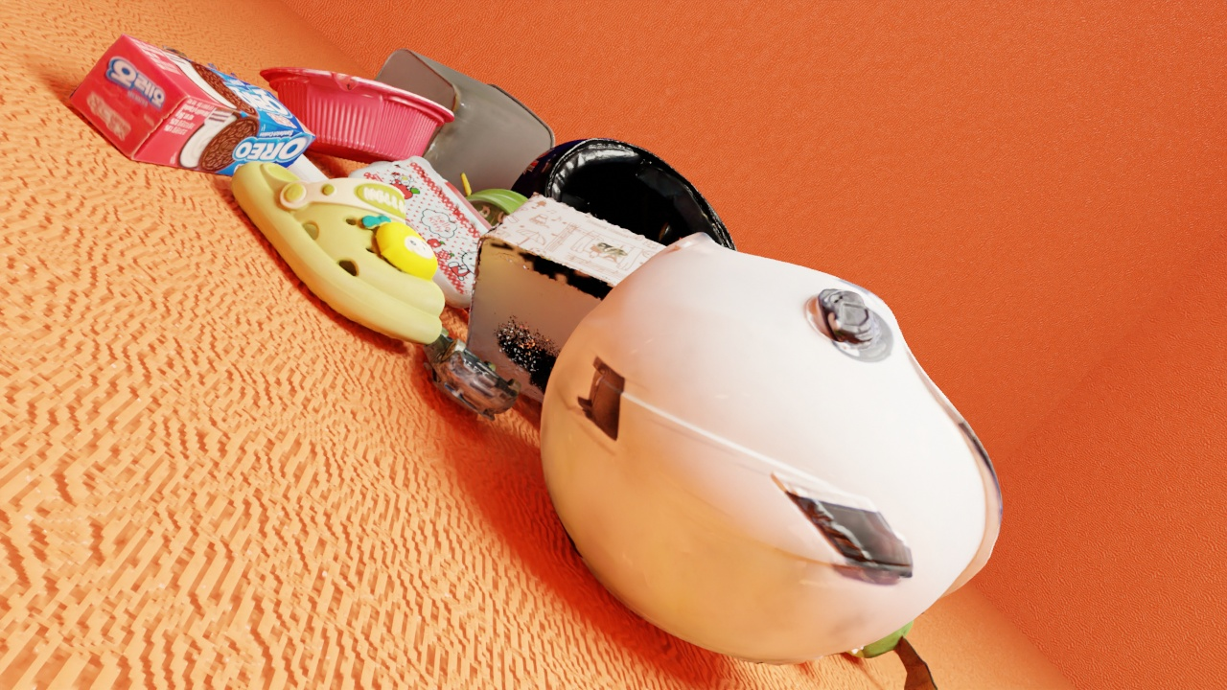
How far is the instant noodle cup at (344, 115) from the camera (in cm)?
90.0
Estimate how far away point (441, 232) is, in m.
0.747
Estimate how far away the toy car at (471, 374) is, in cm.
59.5
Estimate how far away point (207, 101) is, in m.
0.593
